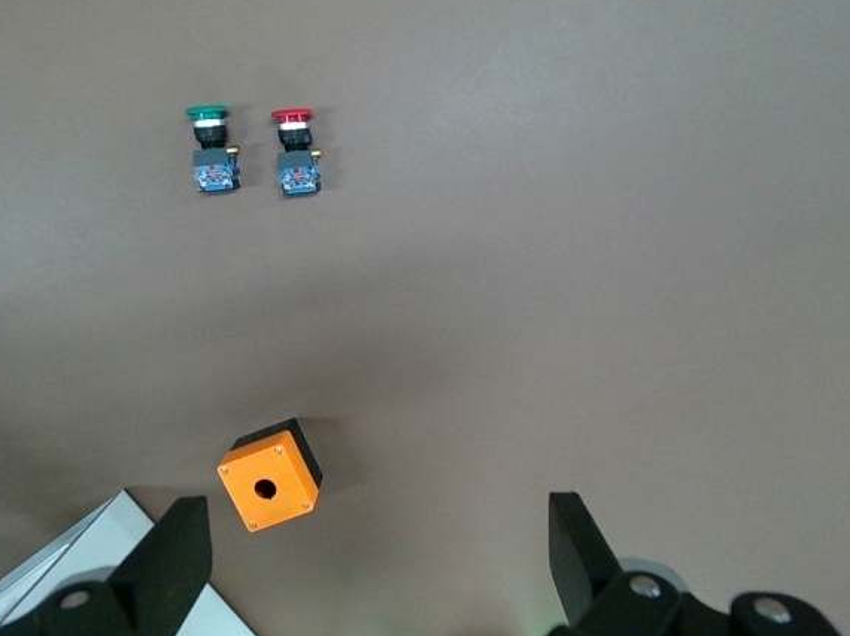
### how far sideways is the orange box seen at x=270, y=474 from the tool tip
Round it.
left 0.13 m

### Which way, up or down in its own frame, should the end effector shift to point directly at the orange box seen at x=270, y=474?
down

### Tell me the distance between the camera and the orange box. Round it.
0.57 m

